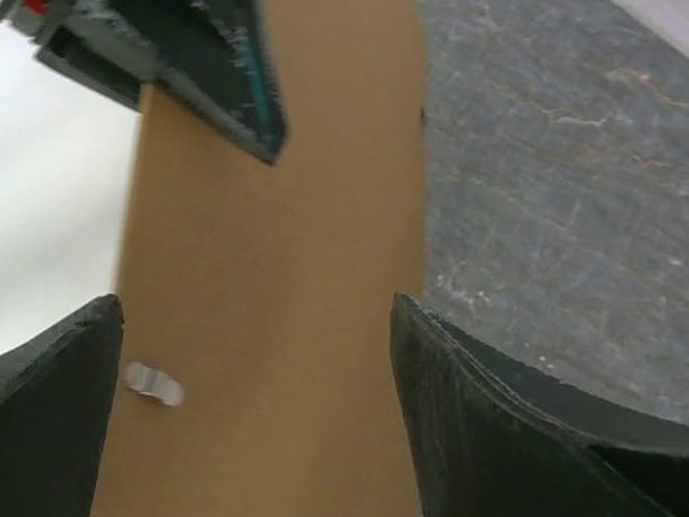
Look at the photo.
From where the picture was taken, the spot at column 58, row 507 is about 0.098 meters away.
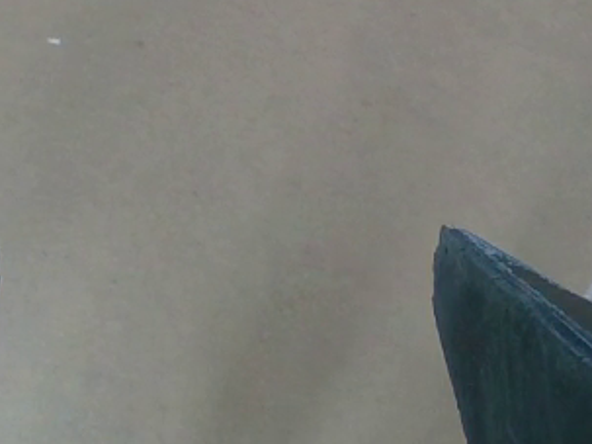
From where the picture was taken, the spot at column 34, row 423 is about 0.262 meters away.
